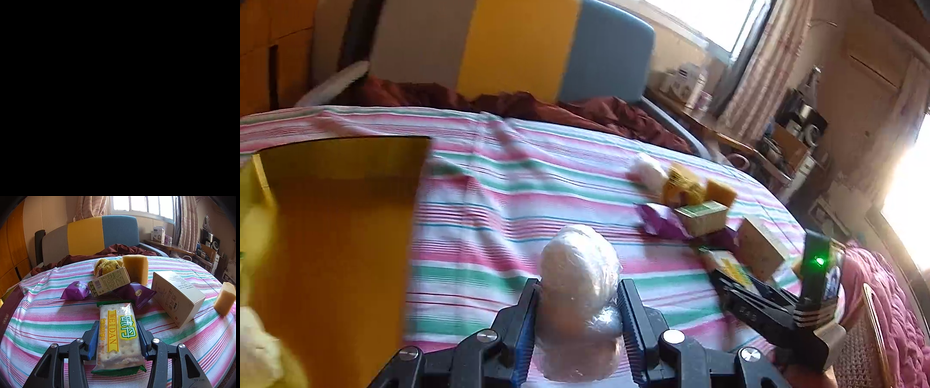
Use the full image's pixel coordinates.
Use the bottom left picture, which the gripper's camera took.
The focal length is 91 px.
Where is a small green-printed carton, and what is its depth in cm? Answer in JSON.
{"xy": [109, 283], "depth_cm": 15.2}
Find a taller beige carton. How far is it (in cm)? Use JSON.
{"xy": [177, 296], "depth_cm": 10.8}
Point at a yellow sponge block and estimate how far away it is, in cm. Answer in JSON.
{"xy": [136, 268], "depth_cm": 17.7}
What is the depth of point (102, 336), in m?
0.09
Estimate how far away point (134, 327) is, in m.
0.10
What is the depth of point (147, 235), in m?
1.01
